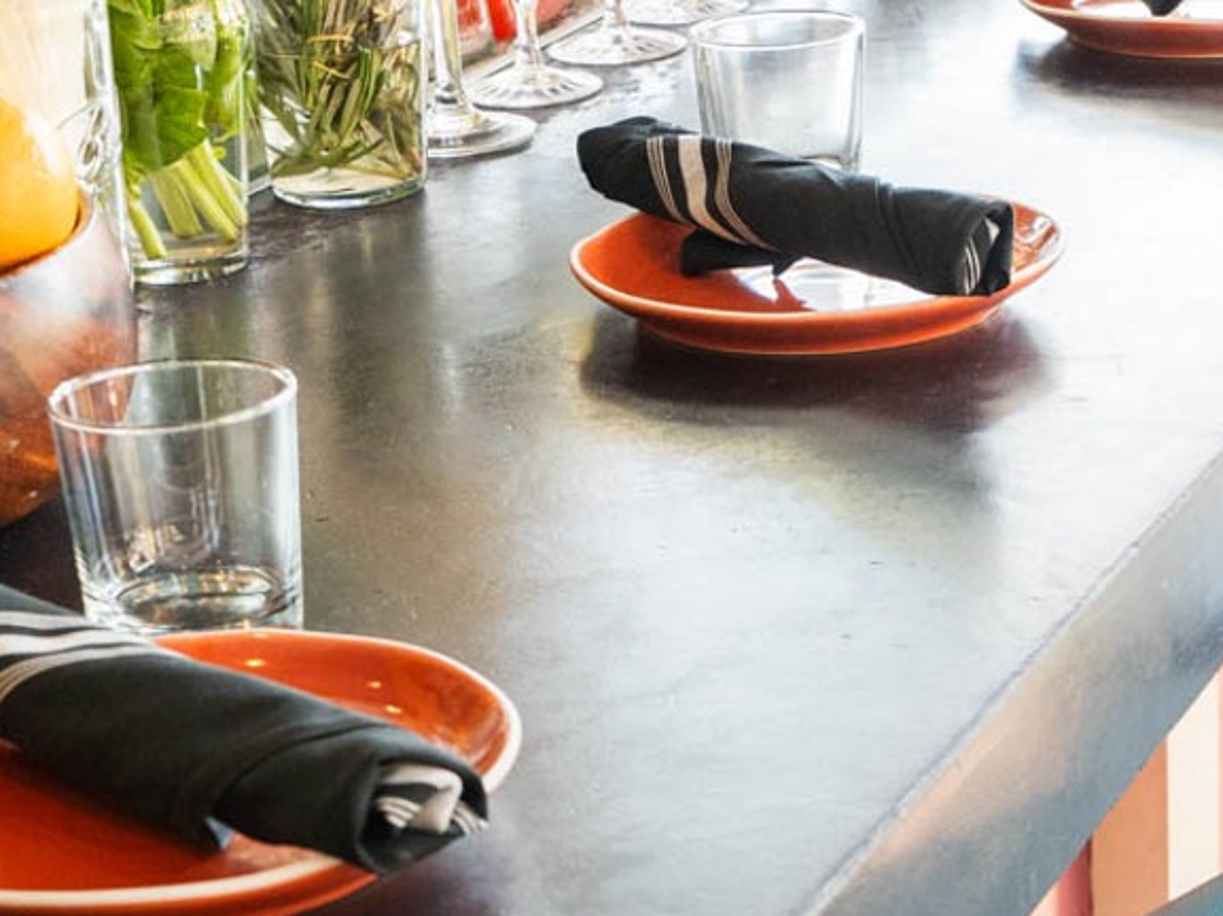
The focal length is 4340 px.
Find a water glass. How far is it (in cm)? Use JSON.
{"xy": [183, 492], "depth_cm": 132.0}
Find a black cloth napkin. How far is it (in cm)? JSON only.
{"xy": [153, 721], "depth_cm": 117.6}
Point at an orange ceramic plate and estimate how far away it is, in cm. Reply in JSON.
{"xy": [96, 855], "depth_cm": 120.3}
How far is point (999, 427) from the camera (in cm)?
150.7
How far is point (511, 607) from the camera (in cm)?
136.5
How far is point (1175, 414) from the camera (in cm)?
151.1
